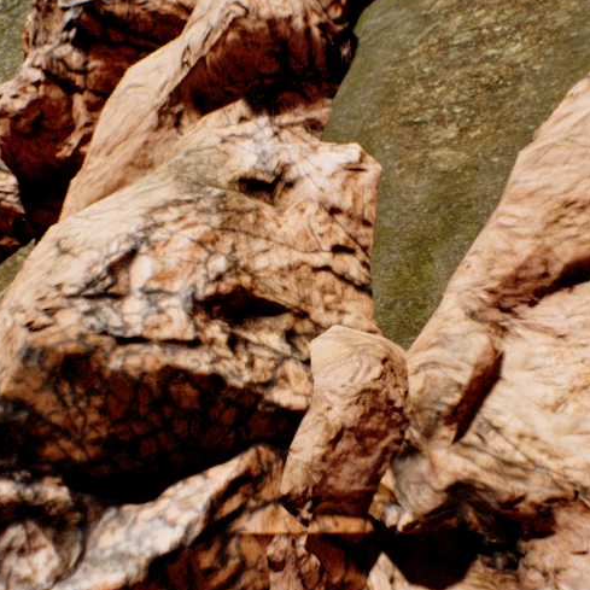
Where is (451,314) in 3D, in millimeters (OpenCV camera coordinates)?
(3205, 414, 8293)

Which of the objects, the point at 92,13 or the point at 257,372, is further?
the point at 92,13

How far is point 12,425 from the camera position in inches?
273

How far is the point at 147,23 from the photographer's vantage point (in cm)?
2057

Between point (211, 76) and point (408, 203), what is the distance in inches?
355

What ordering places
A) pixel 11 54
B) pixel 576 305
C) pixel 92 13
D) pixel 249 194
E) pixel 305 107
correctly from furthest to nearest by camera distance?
pixel 11 54
pixel 92 13
pixel 305 107
pixel 249 194
pixel 576 305

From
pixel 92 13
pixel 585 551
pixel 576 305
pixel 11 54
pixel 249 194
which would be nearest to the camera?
pixel 585 551

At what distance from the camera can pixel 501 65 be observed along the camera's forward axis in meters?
12.0

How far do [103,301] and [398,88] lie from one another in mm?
11614

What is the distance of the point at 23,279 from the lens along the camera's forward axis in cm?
907

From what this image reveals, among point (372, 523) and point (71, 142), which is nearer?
point (372, 523)

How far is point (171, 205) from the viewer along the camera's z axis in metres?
9.48

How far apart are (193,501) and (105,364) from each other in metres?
3.08

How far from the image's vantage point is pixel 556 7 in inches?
468

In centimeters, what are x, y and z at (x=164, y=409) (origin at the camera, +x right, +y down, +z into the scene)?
(-253, 222, 723)

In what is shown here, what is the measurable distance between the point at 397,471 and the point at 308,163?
9246 millimetres

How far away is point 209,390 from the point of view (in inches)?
287

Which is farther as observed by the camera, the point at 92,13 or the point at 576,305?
the point at 92,13

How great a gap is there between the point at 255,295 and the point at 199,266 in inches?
55.8

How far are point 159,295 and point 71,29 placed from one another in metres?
20.5

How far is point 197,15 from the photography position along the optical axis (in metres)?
17.1

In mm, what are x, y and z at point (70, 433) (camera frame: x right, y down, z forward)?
(-4377, 2706, 7130)

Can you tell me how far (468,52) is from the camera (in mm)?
12658
